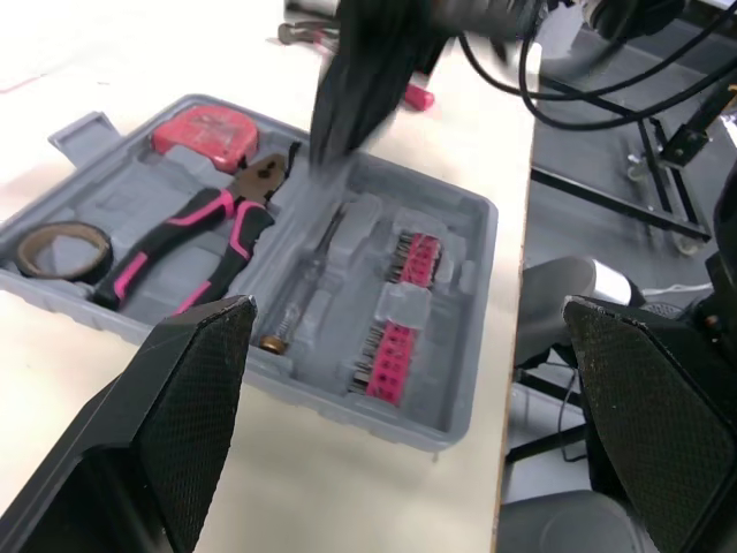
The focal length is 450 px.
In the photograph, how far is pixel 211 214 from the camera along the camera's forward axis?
264 mm

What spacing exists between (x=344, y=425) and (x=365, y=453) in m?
0.015

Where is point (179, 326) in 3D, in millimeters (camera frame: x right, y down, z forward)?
(-31, 9, 75)

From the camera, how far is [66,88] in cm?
33.7

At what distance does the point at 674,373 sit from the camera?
0.068 metres

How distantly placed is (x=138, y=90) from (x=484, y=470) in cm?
36.2

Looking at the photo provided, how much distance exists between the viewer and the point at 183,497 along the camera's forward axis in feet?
0.218

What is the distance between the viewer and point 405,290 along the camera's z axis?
25.9cm

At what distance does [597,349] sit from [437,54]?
0.168 metres

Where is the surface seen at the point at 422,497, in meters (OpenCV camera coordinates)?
(0.023, 0.096, 0.194)

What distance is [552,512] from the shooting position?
0.960 ft

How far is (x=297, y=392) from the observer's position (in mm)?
199

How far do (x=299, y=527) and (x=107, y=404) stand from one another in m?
0.141

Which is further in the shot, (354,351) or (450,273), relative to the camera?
(450,273)

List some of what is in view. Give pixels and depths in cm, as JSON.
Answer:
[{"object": "tape roll", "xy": [65, 248], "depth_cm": 23.3}]

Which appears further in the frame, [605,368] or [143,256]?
[143,256]

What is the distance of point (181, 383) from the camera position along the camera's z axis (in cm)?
6.6

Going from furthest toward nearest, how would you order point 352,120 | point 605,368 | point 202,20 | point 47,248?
1. point 202,20
2. point 47,248
3. point 352,120
4. point 605,368
